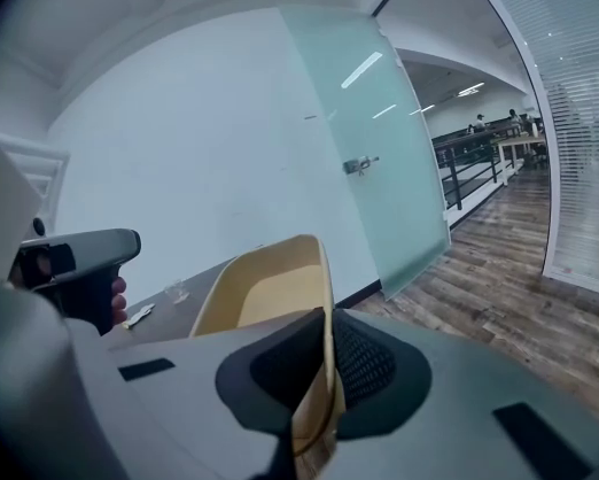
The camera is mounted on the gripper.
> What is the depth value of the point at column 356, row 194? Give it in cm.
111.0 centimeters
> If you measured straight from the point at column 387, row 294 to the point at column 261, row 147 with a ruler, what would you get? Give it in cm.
146.9 centimeters
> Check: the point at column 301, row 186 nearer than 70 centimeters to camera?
no
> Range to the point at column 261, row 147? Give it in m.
1.051 meters
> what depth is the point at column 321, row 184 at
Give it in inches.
46.3 inches
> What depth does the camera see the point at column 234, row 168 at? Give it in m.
1.050 meters
